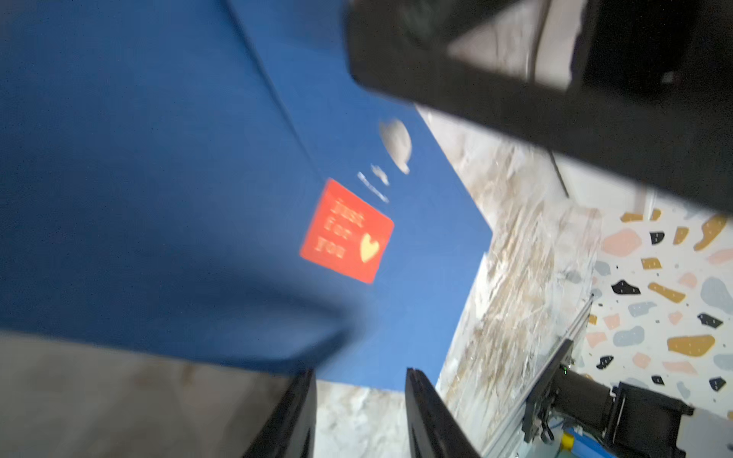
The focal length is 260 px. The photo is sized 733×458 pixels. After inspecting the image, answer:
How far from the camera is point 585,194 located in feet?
0.834

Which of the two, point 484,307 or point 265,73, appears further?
point 484,307

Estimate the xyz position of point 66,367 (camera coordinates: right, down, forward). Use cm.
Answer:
(-6.3, 2.6, 5.5)

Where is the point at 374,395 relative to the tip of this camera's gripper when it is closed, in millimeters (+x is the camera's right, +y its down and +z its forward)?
(6, 21, 29)

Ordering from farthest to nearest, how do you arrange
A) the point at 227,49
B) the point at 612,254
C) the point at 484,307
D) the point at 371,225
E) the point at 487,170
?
the point at 612,254 → the point at 484,307 → the point at 487,170 → the point at 371,225 → the point at 227,49

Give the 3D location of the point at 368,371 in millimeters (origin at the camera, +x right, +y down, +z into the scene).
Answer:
(3, 58, 118)

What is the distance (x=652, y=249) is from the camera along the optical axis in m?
0.492

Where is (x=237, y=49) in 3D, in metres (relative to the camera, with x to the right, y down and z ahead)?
(-0.031, -0.043, 0.063)

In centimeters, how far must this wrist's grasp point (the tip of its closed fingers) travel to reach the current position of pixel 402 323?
4.0

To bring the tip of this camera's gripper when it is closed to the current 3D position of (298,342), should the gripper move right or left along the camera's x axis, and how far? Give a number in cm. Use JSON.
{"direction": "left", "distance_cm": 2.2}

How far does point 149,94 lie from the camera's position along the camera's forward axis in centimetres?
5.5

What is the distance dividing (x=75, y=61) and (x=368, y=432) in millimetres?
155

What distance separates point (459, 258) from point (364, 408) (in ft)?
0.305

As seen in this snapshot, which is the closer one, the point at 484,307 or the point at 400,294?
the point at 400,294

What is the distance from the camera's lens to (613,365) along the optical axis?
57.9 cm

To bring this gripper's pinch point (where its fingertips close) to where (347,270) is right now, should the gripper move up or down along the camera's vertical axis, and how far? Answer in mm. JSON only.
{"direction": "up", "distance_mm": 38}

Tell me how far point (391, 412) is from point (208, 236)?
0.124 m

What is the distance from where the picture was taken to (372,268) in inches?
4.26

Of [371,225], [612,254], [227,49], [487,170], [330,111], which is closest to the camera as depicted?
[227,49]

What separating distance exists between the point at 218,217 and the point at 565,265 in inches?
16.75

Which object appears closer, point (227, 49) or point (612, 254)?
point (227, 49)

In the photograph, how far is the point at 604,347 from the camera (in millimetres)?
582

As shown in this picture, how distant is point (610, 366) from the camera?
584mm

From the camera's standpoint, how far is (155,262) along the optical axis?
0.060 meters

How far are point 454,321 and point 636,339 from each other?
2.168 ft

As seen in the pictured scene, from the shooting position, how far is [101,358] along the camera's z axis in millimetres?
58

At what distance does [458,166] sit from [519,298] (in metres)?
0.168
